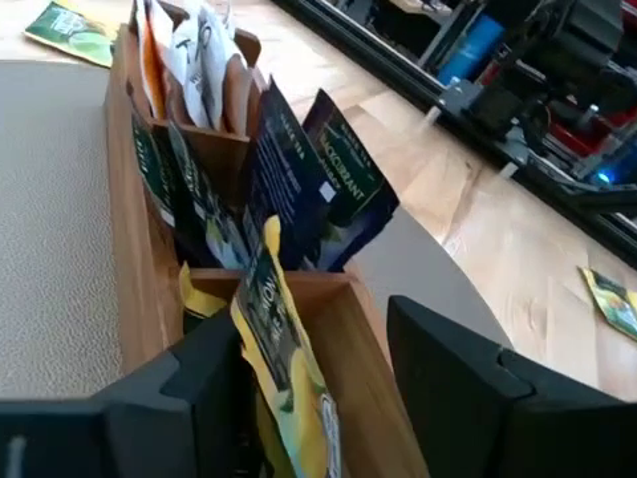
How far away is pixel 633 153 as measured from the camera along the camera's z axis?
3118 mm

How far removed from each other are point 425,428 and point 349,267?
8.4 cm

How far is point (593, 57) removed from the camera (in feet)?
1.467

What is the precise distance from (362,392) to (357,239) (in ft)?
0.171

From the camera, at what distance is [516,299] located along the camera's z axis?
32.2 centimetres

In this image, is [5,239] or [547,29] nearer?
[5,239]

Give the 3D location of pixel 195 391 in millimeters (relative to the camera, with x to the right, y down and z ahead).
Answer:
(-18, 22, 61)

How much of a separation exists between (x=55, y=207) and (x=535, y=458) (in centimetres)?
18.7

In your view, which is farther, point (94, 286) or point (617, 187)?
point (617, 187)

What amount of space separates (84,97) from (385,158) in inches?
9.50

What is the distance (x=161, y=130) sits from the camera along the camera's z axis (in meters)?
0.140

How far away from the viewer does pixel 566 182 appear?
51.9 cm

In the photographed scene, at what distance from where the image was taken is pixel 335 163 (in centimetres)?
16.4

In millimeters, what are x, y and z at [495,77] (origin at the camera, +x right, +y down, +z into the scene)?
(196, -180, 495)

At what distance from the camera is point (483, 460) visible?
6.7 cm

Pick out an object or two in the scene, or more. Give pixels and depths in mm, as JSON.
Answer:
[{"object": "yellow-green packet", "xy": [283, 337], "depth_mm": 88}]

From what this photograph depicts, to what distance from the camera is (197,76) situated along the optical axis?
176mm

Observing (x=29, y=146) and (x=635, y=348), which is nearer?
(x=29, y=146)
